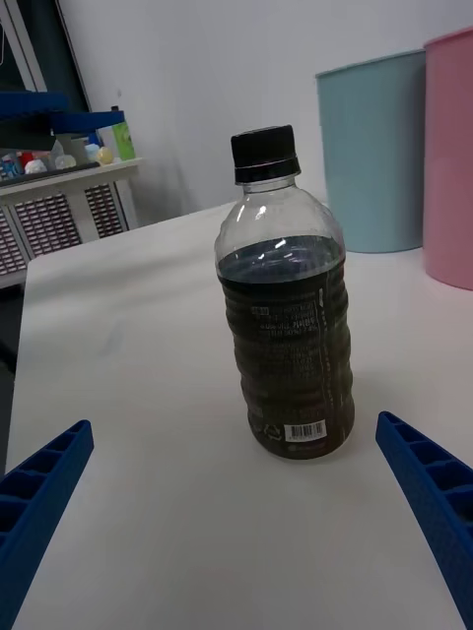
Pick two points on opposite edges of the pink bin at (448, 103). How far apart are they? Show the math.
Real size ≈ 21.7 cm
Opposite edges: (448, 35), (448, 283)
Size in the image = 283 − 35 = 248 px
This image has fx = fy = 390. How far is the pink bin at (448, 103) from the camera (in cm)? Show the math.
Distance = focal length × real size ÷ size in the image = 390 × 21.7 ÷ 248 = 34.1 cm
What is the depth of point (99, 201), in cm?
309.9
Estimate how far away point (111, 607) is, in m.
0.178
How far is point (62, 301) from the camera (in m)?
0.563
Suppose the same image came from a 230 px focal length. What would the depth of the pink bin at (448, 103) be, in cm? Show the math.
Distance = focal length × real size ÷ size in the image = 230 × 21.7 ÷ 248 = 20.1 cm
